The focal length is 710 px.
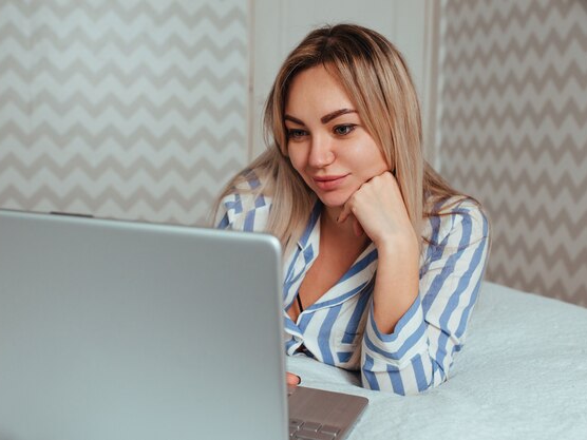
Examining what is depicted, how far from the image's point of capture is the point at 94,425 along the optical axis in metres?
0.65

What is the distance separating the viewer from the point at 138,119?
311 cm

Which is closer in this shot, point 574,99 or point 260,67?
point 574,99

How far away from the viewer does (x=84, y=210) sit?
310 centimetres

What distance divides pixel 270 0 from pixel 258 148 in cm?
65

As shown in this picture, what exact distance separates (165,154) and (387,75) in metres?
2.11

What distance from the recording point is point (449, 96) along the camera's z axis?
306 centimetres

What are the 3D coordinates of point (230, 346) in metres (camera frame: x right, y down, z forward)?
(-0.05, 0.10, 0.57)

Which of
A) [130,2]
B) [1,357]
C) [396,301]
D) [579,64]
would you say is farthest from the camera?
[130,2]

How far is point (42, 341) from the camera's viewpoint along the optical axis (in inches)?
25.3

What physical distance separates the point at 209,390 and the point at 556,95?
6.86 feet

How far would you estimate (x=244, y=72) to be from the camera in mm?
3150

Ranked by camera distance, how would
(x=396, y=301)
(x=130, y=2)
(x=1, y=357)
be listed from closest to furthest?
(x=1, y=357) < (x=396, y=301) < (x=130, y=2)

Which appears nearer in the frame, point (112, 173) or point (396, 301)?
point (396, 301)

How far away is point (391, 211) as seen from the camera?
1129 mm

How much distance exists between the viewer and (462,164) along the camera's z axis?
2956 mm

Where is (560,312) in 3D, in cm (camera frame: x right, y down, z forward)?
(50, 17, 131)

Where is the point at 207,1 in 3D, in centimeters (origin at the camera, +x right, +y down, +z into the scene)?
(-38, -97, 313)

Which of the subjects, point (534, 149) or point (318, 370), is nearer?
point (318, 370)

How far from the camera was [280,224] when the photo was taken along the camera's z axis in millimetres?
1352

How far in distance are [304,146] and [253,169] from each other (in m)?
0.31

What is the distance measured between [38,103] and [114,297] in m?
2.66

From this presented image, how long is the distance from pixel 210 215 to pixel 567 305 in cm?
76
